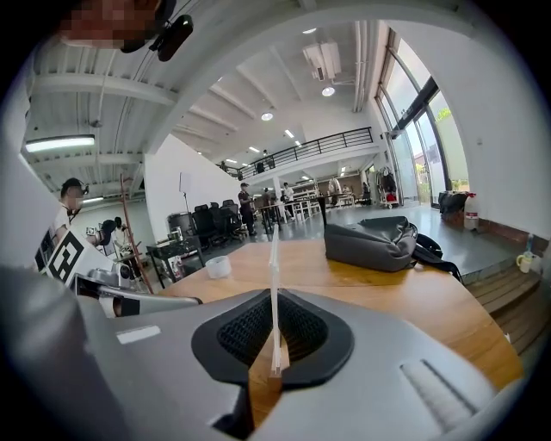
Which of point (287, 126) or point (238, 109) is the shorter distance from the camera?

point (238, 109)

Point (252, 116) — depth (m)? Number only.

4.47

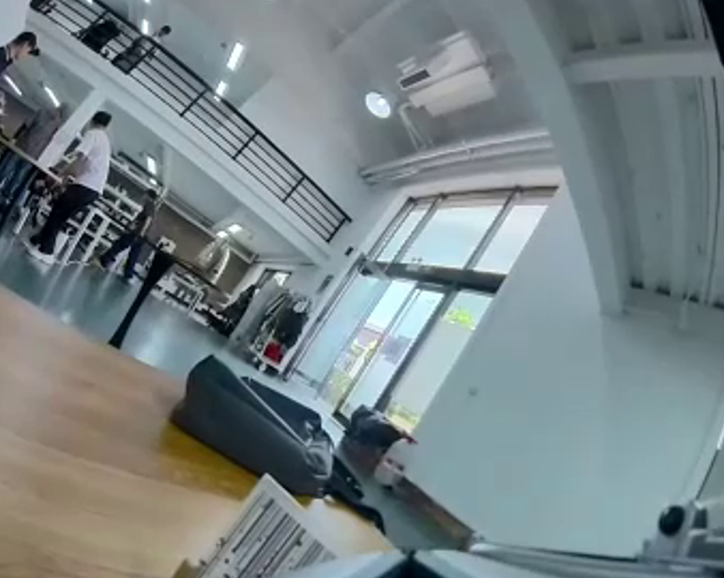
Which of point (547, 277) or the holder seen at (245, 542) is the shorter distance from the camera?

holder seen at (245, 542)

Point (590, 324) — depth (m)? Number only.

2.37

